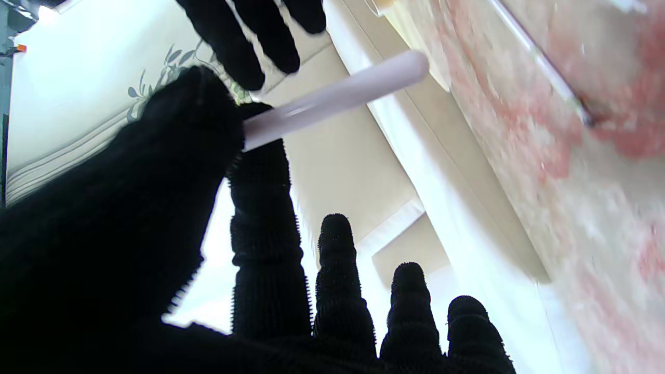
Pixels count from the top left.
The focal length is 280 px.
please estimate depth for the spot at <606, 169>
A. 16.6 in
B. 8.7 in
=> B
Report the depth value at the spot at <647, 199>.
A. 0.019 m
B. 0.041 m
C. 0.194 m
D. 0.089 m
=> C
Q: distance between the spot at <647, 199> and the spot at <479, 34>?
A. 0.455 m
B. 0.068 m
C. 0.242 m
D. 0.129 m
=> C
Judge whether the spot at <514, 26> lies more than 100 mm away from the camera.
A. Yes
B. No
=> A
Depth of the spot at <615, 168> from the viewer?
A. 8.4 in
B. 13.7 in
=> A
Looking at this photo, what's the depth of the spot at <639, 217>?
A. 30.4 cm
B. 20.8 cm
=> B
